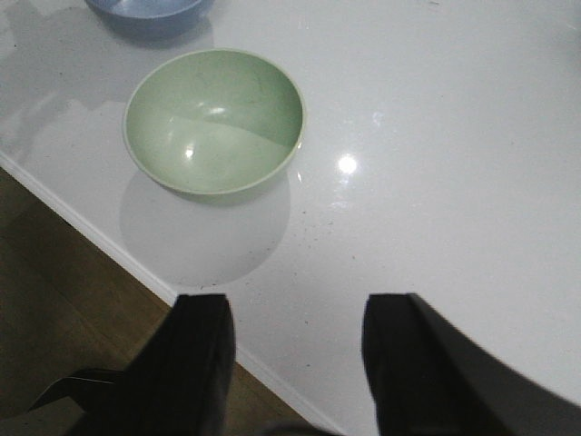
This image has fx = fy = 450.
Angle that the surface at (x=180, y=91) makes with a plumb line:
23°
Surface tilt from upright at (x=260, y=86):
22°
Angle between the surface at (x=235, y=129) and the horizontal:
17°
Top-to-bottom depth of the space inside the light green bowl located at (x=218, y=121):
5.2 centimeters
